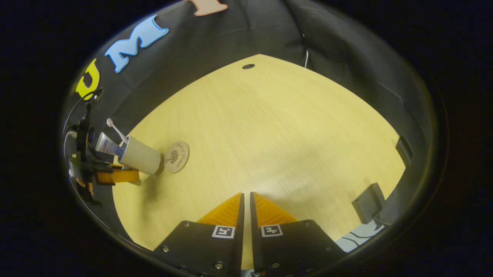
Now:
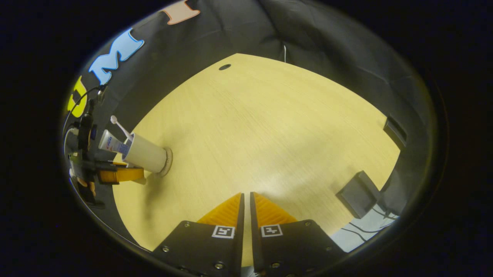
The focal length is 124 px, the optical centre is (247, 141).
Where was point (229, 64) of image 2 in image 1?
[253, 64]
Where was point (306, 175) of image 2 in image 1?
[323, 181]
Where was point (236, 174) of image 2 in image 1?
[256, 174]
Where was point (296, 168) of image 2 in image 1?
[315, 174]
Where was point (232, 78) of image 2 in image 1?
[255, 78]
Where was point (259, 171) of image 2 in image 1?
[280, 174]
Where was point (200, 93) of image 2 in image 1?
[222, 89]
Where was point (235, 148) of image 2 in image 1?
[257, 148]
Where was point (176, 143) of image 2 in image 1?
[190, 138]
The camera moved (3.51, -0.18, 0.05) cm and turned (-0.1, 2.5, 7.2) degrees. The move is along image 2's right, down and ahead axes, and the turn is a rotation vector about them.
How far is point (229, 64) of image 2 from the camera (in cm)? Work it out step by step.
In image 1: (253, 64)
Lens distortion: too large to triangulate
Depth ≈ 45.9 cm
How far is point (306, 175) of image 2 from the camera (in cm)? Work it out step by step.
In image 1: (323, 181)
Lens distortion: too large to triangulate
Depth ≈ 17.8 cm
